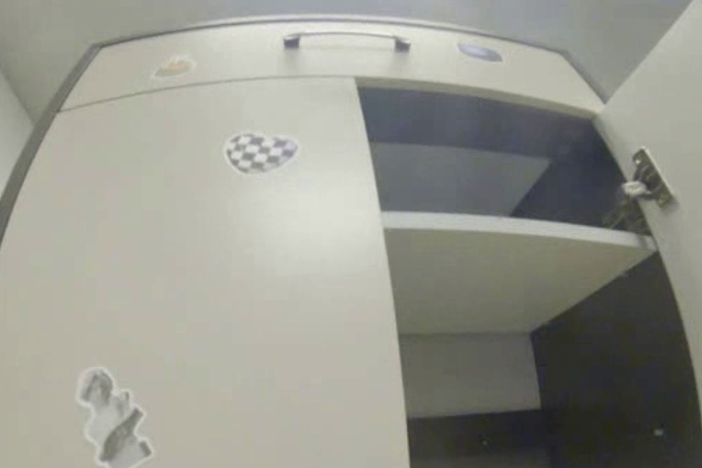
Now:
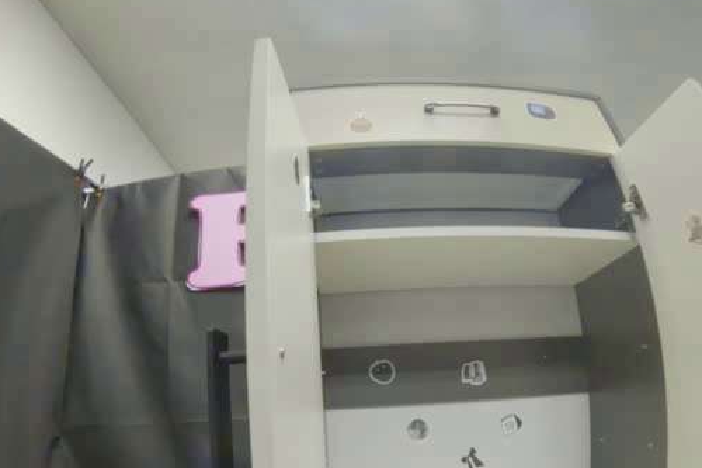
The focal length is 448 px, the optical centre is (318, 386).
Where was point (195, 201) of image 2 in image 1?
hidden
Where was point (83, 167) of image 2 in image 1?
out of view
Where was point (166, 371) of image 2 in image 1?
out of view
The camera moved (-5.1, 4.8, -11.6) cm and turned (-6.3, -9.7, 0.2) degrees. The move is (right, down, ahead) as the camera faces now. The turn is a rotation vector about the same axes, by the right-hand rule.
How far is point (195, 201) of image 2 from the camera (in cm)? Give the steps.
Same point in image 1: hidden, so can't triangulate
Depth ≈ 57.1 cm
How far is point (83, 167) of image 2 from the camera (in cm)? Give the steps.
Same point in image 1: out of view, so can't triangulate
Depth ≈ 58.9 cm
